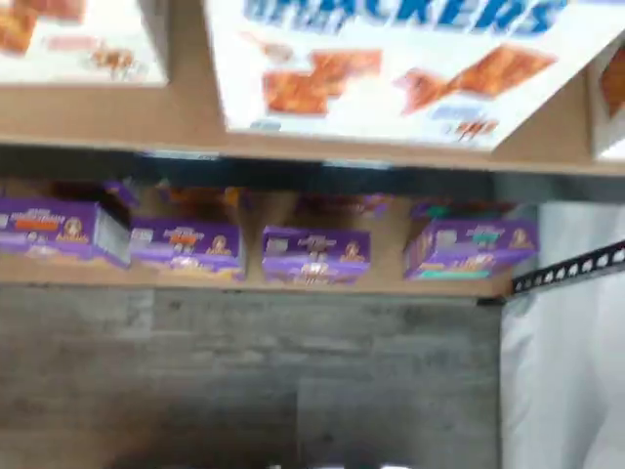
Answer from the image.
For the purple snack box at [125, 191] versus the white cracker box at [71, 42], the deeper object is the purple snack box.
